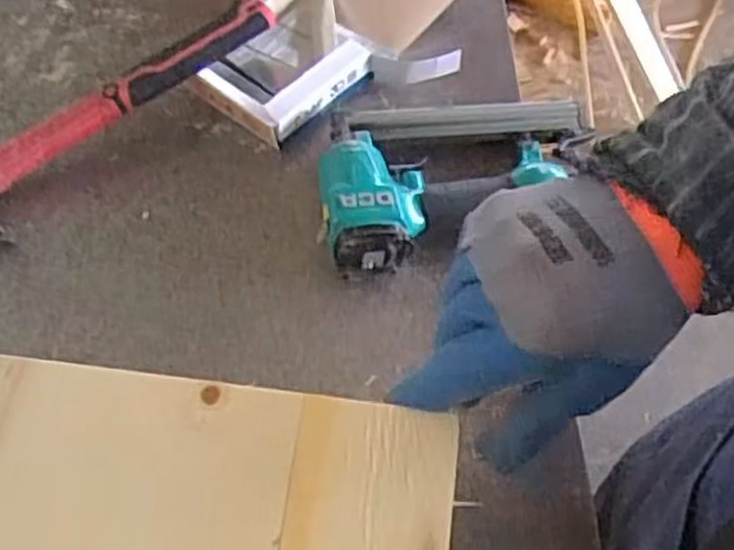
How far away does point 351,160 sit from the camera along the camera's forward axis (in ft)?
2.059

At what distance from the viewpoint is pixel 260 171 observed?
0.693m

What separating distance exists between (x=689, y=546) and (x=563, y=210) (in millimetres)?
214

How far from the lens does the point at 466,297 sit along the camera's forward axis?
35.0 centimetres

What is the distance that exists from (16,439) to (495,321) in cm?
21.2

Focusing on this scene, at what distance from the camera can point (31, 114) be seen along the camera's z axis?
0.754 m

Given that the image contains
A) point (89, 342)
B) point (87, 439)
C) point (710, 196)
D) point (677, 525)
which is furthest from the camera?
point (89, 342)

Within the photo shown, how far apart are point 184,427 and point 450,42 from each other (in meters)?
0.528

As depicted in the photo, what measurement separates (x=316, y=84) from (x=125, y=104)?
6.29 inches

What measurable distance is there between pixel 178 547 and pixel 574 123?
0.507 metres

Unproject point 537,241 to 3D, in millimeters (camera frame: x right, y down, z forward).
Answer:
(68, -13, 326)

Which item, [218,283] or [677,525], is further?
[218,283]

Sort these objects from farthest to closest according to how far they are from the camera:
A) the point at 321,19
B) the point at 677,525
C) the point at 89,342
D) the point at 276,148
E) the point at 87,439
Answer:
the point at 321,19, the point at 276,148, the point at 89,342, the point at 677,525, the point at 87,439

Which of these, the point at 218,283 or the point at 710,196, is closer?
the point at 710,196

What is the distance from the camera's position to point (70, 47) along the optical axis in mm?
795

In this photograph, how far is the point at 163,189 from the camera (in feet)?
2.274

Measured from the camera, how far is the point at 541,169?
0.649 m

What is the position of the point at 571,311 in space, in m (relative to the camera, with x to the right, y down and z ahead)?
(0.080, 0.014, 0.320)

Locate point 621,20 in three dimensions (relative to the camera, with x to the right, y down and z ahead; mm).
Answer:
(559, -559, 1789)

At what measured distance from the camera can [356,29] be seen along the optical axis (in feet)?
2.580

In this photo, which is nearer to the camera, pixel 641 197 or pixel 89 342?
pixel 641 197

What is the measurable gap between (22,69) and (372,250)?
1.358 ft

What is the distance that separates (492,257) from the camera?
0.341 m
